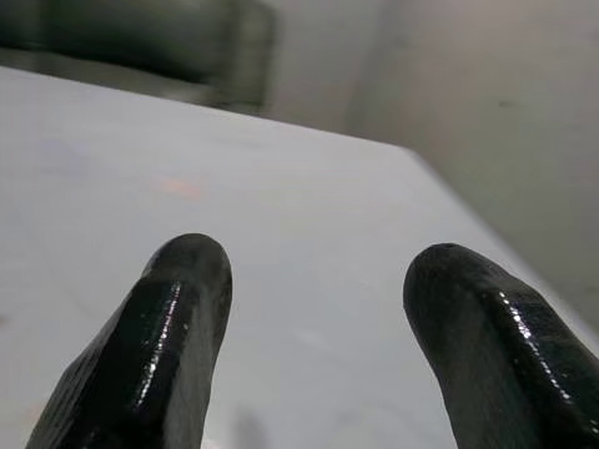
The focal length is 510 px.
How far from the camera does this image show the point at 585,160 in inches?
32.65

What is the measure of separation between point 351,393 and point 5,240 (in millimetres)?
261

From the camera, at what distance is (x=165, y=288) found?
7.4 cm

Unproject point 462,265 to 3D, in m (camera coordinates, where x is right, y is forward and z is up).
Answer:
(0.028, 0.087, -0.007)

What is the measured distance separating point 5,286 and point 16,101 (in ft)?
2.205

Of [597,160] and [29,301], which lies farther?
[597,160]

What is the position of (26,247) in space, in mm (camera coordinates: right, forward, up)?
(-193, 353, -16)

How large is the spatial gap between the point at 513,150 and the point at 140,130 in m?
0.675

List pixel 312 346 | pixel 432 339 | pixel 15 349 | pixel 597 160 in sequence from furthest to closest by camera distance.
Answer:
pixel 597 160
pixel 312 346
pixel 15 349
pixel 432 339

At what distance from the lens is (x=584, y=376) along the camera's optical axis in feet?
0.207

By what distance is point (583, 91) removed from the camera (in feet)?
2.783

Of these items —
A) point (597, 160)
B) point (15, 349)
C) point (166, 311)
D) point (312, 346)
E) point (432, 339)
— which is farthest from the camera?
point (597, 160)

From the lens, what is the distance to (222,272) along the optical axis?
3.78 inches

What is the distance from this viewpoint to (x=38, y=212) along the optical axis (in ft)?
1.319

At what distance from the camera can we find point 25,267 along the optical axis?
0.330 meters

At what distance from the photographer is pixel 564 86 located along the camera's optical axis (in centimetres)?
87.5

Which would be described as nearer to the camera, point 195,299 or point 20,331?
point 195,299

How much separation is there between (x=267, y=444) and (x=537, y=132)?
2.747ft

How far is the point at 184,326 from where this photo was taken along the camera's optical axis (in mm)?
68

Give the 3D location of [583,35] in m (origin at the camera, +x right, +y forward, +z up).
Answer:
(0.480, 0.864, 0.320)

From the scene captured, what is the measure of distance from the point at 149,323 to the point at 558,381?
52 mm

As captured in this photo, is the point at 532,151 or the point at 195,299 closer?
the point at 195,299

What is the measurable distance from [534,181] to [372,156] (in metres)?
0.301
